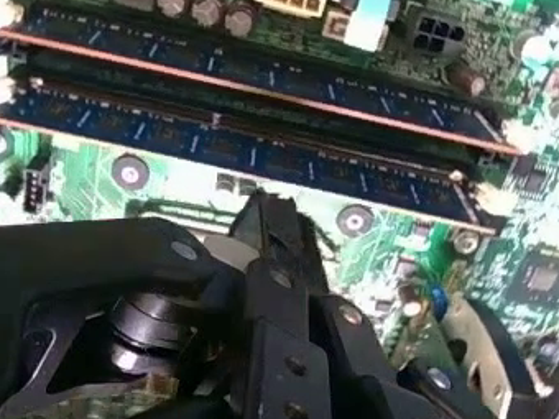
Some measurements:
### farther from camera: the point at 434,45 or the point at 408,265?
The point at 408,265.

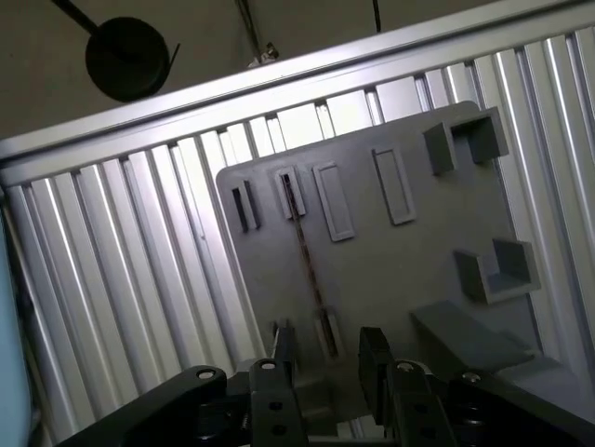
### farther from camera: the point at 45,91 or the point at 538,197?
The point at 45,91.

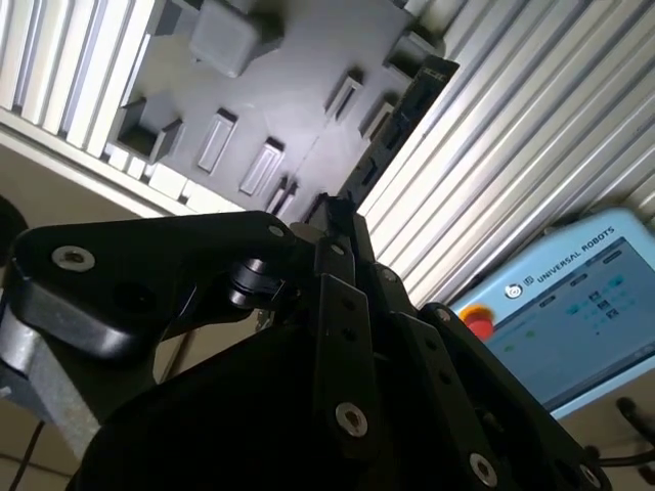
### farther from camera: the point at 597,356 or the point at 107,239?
The point at 597,356.

